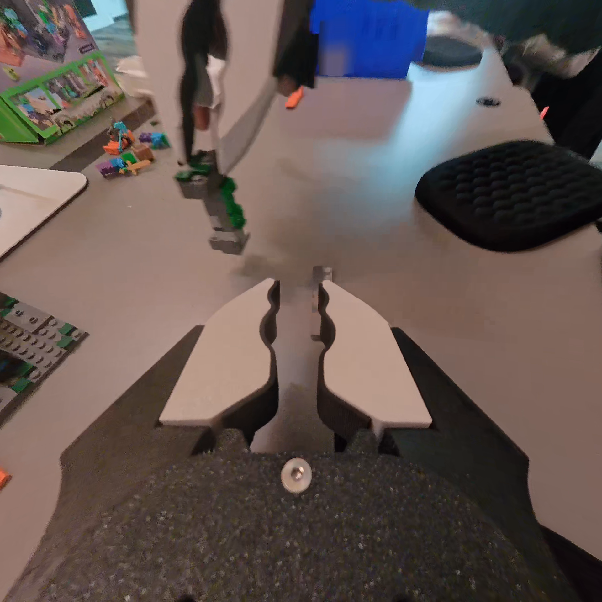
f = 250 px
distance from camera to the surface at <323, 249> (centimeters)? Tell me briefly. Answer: Along the camera's viewing axis, the surface at <323, 249> is 23.1 cm out.
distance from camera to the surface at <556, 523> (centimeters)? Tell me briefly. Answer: Along the camera's viewing axis, the surface at <556, 523> is 12.3 cm out.
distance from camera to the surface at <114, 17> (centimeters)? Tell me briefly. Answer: Along the camera's viewing axis, the surface at <114, 17> is 405.7 cm out.
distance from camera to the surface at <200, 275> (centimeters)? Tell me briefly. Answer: Along the camera's viewing axis, the surface at <200, 275> is 21.7 cm out.
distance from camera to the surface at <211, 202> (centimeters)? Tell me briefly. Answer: Along the camera's viewing axis, the surface at <211, 202> is 16.5 cm out.
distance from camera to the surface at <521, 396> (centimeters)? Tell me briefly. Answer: Along the camera's viewing axis, the surface at <521, 396> is 15.6 cm out.
